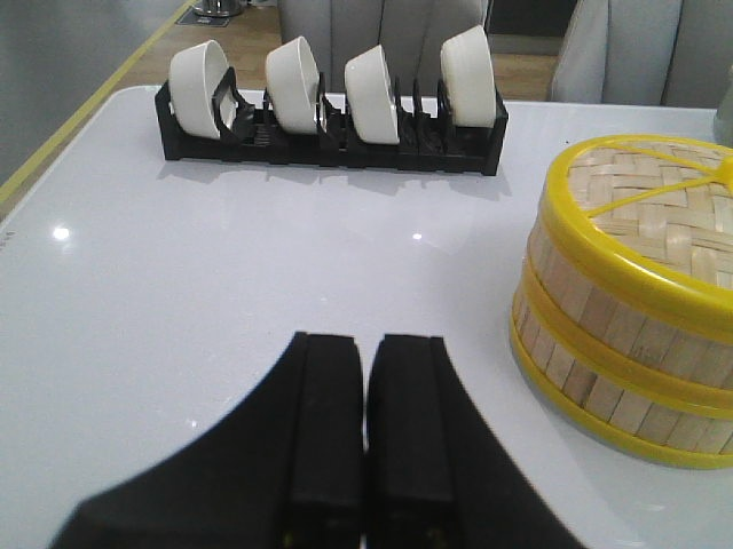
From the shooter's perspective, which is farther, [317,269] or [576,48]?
[576,48]

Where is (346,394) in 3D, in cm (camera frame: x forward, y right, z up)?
(9.6, -0.4, -2.5)

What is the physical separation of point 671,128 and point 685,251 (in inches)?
22.59

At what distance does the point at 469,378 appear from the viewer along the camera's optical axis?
1.436 feet

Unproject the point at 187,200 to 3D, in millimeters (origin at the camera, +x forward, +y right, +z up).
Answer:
(613, -196, 53)

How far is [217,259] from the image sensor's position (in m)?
0.537

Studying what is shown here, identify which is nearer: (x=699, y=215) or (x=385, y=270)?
(x=699, y=215)

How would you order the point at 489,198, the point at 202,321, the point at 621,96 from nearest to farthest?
the point at 202,321
the point at 489,198
the point at 621,96

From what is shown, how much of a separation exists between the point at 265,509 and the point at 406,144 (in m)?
0.646

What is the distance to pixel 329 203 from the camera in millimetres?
624

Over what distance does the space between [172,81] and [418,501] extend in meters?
0.647

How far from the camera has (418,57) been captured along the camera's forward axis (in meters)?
1.406

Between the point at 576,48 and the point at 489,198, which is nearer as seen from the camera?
the point at 489,198

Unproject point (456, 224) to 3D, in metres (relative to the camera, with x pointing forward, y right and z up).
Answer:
(0.603, 0.096, 0.026)

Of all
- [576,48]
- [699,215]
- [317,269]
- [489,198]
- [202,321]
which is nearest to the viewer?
[699,215]

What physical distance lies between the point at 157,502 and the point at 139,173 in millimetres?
645

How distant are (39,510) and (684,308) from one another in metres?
0.397

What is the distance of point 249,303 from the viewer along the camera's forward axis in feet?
1.612

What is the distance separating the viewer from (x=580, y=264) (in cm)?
36.2

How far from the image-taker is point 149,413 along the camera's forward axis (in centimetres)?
39.9

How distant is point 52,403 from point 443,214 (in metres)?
0.404

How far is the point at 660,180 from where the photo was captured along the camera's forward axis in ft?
1.255

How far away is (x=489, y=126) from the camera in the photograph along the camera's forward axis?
670 millimetres
